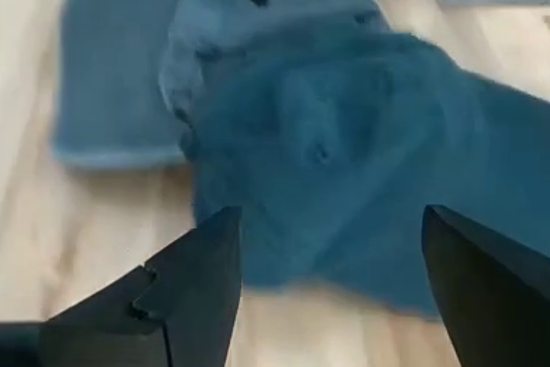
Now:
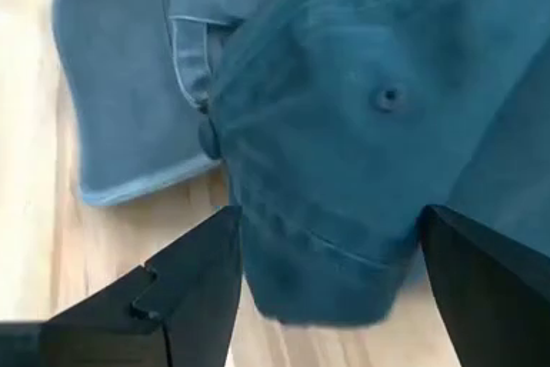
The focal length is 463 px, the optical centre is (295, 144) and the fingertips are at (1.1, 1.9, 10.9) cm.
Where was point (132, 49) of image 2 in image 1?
[128, 46]
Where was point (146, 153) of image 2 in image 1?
[119, 133]
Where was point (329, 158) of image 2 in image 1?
[276, 178]
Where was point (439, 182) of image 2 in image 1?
[337, 211]
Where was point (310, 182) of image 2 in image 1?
[261, 188]
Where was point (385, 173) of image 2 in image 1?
[307, 196]
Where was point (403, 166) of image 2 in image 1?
[319, 195]
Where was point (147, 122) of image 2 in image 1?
[126, 108]
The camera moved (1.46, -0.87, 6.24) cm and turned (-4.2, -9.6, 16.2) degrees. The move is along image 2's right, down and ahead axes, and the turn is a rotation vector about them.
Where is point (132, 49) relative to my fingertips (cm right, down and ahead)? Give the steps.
Same point in image 1: (128, 46)
Lens distortion: small
Corrected for the turn = (128, 46) rotated by (4.2, 9.6, -16.2) degrees = (185, 55)
Parallax in x = 185 - 132 = 53 px
Pixels from centre = 185 - 295 = -110 px
Depth = (focal length · move right - pixels from centre · move ahead) / parallax = (463 · 1.46 - (-110) · 6.24) / 53 = (675.98 - (-686.4)) / 53 = 1362.38 / 53 = 25.7 cm
Right of the camera ≈ -9.2 cm
Down from the camera ≈ -5.3 cm
Offset = (right, down, depth) - fingertips = (-9.2, -5.3, 25.7) - (1.1, 1.9, 10.9) = (-10.3, -7.2, 14.8) cm
Between the fingers? no
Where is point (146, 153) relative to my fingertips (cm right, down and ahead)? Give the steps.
Same point in image 1: (119, 133)
Lens distortion: small
Corrected for the turn = (119, 133) rotated by (4.2, 9.6, -16.2) degrees = (201, 137)
Parallax in x = 201 - 146 = 55 px
Pixels from centre = 201 - 295 = -94 px
Depth = (focal length · move right - pixels from centre · move ahead) / parallax = (463 · 1.46 - (-94) · 6.24) / 55 = (675.98 - (-586.56)) / 55 = 1262.54 / 55 = 23.0 cm
Right of the camera = (x - centre x) · depth / focal length = (146 - 295) · 23.0 / 463 = -7.4 cm
Down from the camera = (y - centre y) · depth / focal length = (153 - 144) · 23.0 / 463 = 0.4 cm
Offset = (right, down, depth) - fingertips = (-7.4, 0.4, 23.0) - (1.1, 1.9, 10.9) = (-8.5, -1.5, 12.1) cm
Between the fingers? no
